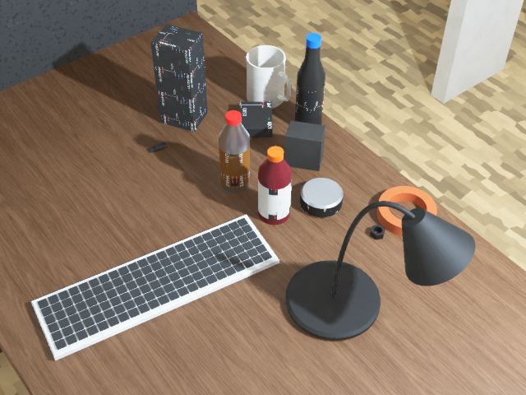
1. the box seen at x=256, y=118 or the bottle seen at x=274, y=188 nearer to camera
the bottle
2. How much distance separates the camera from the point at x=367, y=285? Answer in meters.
1.37 m
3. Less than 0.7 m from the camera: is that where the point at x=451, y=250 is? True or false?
false
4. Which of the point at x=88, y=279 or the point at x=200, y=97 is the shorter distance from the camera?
the point at x=88, y=279
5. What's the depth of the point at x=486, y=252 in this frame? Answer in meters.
1.45 m
